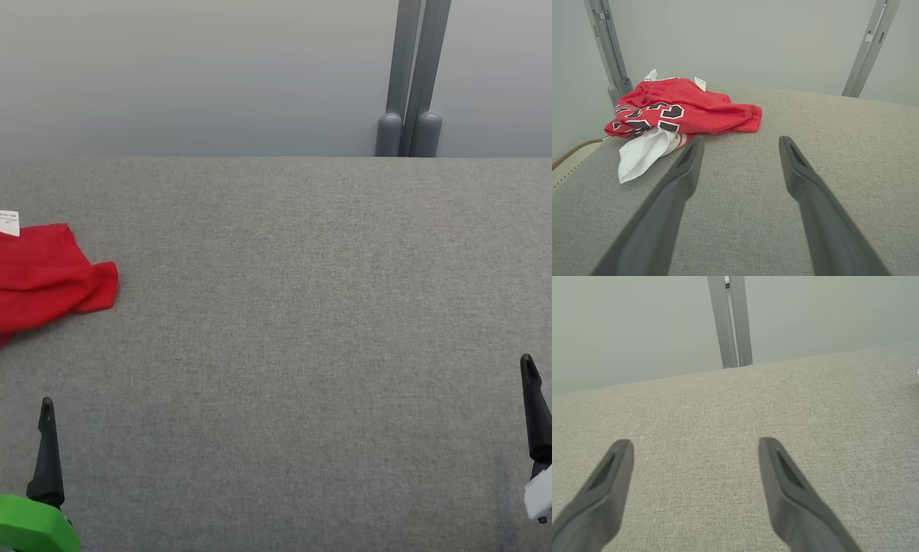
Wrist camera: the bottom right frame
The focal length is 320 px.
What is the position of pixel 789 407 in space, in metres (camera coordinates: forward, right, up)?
(0.350, 0.057, 0.006)

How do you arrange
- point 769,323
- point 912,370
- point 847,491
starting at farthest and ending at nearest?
point 769,323 → point 912,370 → point 847,491

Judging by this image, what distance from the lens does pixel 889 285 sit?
713 millimetres

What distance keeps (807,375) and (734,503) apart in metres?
0.226

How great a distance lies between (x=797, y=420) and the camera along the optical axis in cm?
32.8

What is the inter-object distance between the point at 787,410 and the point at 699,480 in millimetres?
128

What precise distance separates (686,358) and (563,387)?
0.361m

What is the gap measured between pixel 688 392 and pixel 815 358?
0.191 m

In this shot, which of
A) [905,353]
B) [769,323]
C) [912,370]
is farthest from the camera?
[769,323]

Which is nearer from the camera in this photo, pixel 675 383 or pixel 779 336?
pixel 675 383

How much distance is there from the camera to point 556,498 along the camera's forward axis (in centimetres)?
27.2

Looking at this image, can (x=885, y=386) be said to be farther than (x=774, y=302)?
No

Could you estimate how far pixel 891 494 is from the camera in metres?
0.241

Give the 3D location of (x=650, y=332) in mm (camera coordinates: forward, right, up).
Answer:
(750, -205, 197)

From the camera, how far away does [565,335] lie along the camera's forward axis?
743 millimetres

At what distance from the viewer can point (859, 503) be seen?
0.779ft

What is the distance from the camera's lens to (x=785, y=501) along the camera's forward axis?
8.5 centimetres

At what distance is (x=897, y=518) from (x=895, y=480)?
0.036m

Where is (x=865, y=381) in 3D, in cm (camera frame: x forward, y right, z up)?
(37.8, 14.3, 3.5)

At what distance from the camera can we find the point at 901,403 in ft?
1.093

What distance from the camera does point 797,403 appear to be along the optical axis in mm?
355

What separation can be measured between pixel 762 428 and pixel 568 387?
2.308 feet
